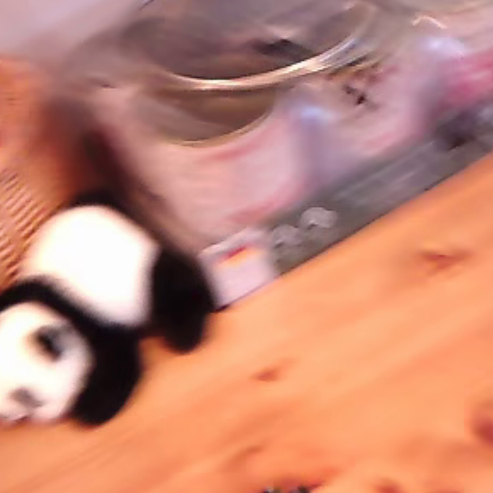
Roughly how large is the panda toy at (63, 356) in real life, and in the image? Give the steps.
Actual size ≈ 14.7 cm
Edges: (10, 422), (156, 241)
Apparent size = √((156 - 10)² + (422 - 241)²) = 233 px
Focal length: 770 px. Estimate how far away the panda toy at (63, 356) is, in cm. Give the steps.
Depth = focal length × actual size / apparent size = 770 × 14.7 / 233 = 48.6 cm
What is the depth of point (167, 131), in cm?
46.9
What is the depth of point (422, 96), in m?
0.522
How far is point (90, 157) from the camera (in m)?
0.563
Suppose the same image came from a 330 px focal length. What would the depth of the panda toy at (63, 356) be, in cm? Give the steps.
Depth = focal length × actual size / apparent size = 330 × 14.7 / 233 = 20.8 cm
